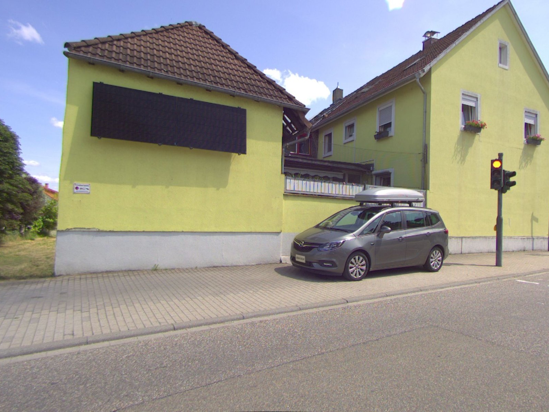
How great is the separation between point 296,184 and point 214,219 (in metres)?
2.54

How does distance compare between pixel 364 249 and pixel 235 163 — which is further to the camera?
pixel 235 163

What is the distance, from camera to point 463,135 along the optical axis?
12634 millimetres

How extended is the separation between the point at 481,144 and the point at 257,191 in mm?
9685

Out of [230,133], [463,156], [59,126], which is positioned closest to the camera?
[59,126]

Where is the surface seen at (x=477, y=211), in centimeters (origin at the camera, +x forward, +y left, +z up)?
(1302, -782, -19)

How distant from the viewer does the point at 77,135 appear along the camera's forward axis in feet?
23.2

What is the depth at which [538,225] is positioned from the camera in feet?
48.6

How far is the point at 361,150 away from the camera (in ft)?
50.7

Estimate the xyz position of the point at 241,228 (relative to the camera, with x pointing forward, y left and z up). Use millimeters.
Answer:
(8693, 843, -548)

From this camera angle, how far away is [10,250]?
26364 mm

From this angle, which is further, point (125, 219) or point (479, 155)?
point (479, 155)

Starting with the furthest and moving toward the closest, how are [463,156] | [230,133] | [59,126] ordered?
[463,156]
[230,133]
[59,126]

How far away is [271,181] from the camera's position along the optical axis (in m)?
9.05

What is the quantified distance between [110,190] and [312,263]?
464 centimetres

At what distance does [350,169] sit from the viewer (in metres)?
15.3

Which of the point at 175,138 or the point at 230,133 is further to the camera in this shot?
the point at 230,133

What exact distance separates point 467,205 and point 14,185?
1429 inches

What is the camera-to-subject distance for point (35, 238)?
3639cm

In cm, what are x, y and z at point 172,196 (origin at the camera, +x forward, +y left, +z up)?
(788, 239, 21)

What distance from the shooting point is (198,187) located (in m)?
8.18

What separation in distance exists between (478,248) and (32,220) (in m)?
48.9

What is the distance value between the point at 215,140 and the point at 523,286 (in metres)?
7.48
